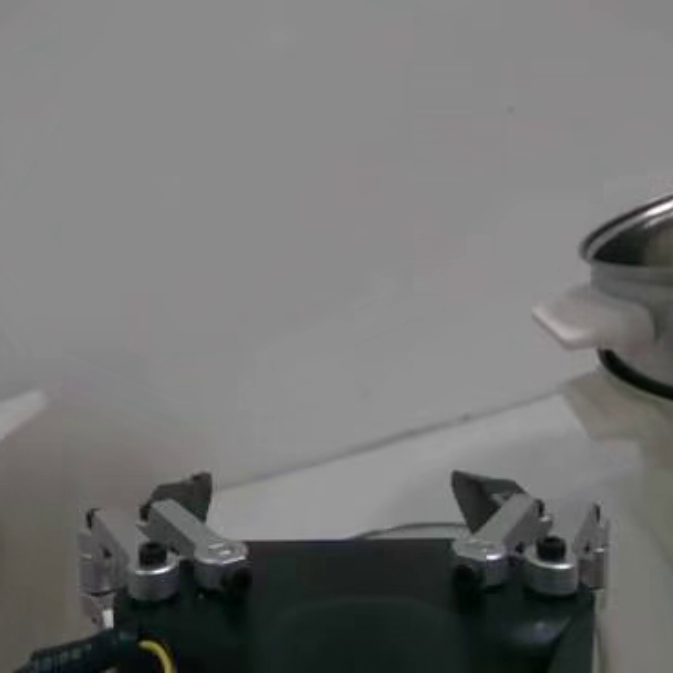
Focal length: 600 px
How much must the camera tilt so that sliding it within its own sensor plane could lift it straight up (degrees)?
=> roughly 14°
